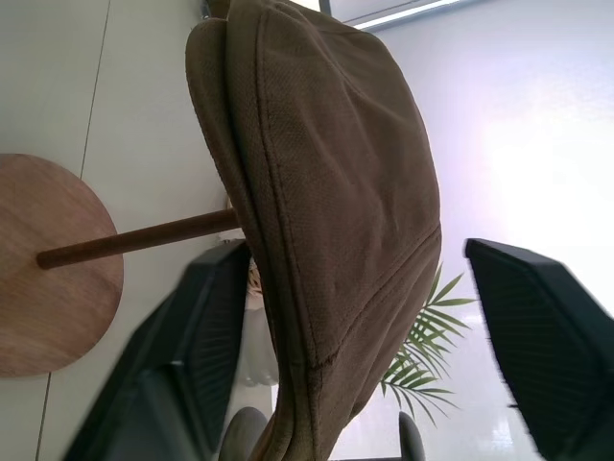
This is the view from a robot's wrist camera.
Roughly how much farther back than the spot at (499, 335) is the spot at (58, 150)? Give it in meters. Reply in plain English.
=> Depth-wise, the spot at (58, 150) exceeds the spot at (499, 335) by 0.205 m.
Roughly how far is the spot at (58, 150) from the spot at (50, 152) in the actual scene? Give it in meters. Reply in plain English.
=> Going straight from the spot at (58, 150) to the spot at (50, 152) covers 0.008 m.
I'd like the distance from the camera to the spot at (293, 359). Give it in meters. Reply in plain English.
=> The spot at (293, 359) is at a depth of 0.082 m.
Given the spot at (226, 124) and the spot at (50, 152), return the one farther from the camera. Reply in plain English.
=> Of the spot at (226, 124) and the spot at (50, 152), the more distant from the viewpoint is the spot at (50, 152).
how far is the spot at (336, 411) from the spot at (499, 335) in real life
Give it in meters. Reply in plain English.
=> Between the spot at (499, 335) and the spot at (336, 411), the distance is 0.044 m.
Camera distance of the spot at (275, 260)? Give it in meters. Reply in plain English.
=> The depth of the spot at (275, 260) is 0.081 m.
Give me the range from the camera to the spot at (336, 411). Give it in meters. Reply in plain English.
=> The z-distance from the camera to the spot at (336, 411) is 0.096 m.
In the actual world, the spot at (293, 359) is how far from the spot at (275, 260)? Give it in meters. Reply in plain English.
=> The distance of the spot at (293, 359) from the spot at (275, 260) is about 0.022 m.
